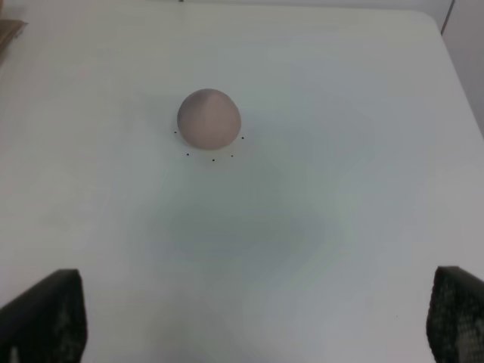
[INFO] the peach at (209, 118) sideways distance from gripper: Left: 2.6 cm.
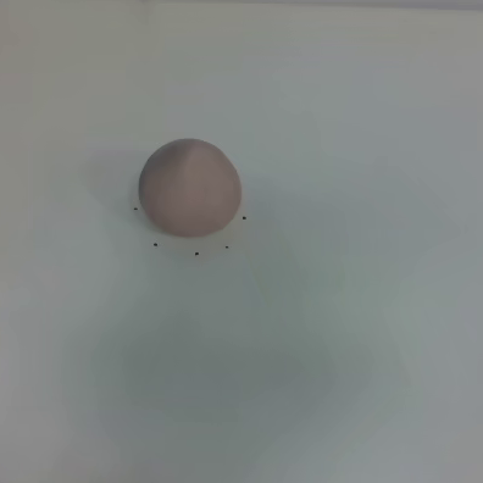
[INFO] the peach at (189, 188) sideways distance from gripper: Left: 2.7 cm.
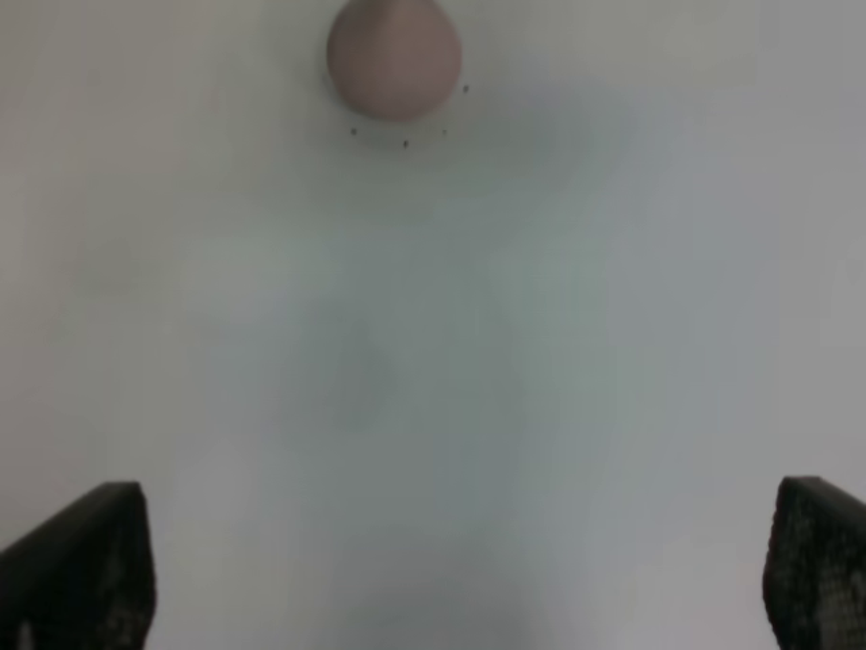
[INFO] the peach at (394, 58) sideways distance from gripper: Left: 1.3 cm.
